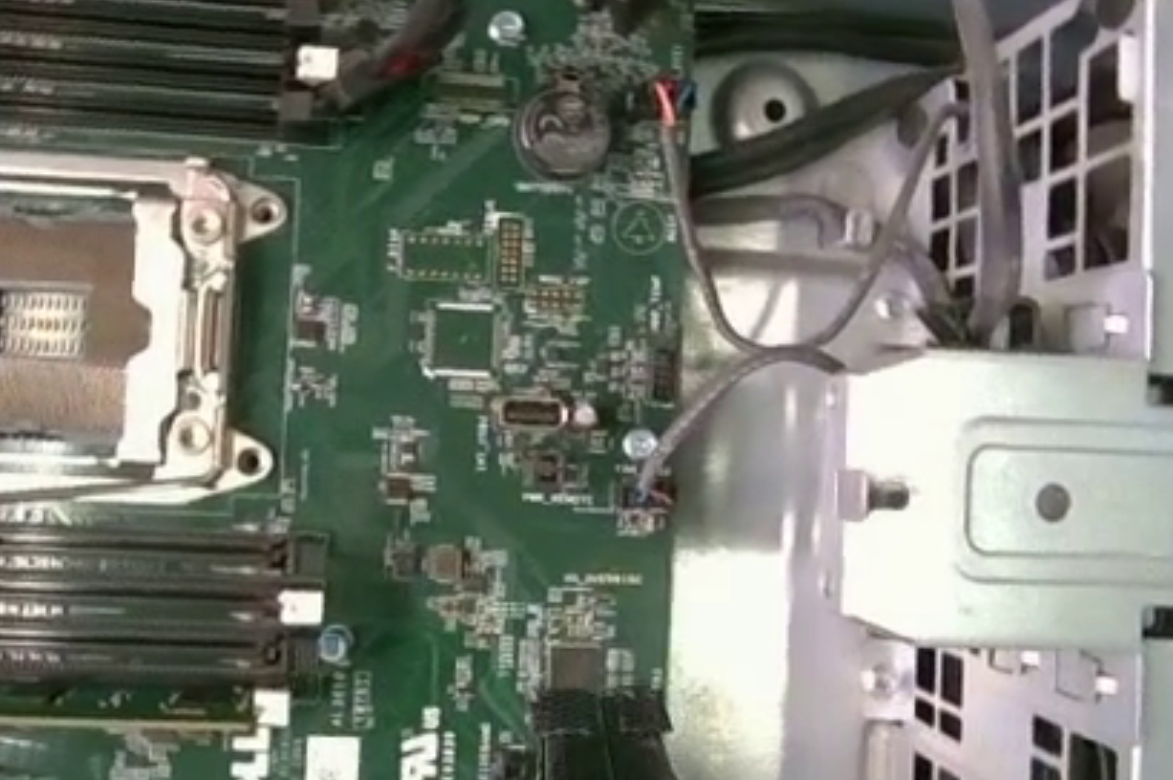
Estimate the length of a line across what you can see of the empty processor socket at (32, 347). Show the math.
Actual size ≈ 7.3 cm
Opposite edges: (26, 491), (42, 156)
Size in pixels = √((42 - 26)² + (491 - 156)²) = 335 px
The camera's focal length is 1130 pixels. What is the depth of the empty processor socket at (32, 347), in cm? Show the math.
Distance from the camera = focal length × actual size / size in pixels = 1130 × 7.3 / 335 = 24.6 cm
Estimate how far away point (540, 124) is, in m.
0.26
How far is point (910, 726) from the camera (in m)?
0.27
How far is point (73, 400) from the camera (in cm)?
24.5
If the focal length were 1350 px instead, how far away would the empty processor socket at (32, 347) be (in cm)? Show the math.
Distance from the camera = focal length × actual size / size in pixels = 1350 × 7.3 / 335 = 29.4 cm
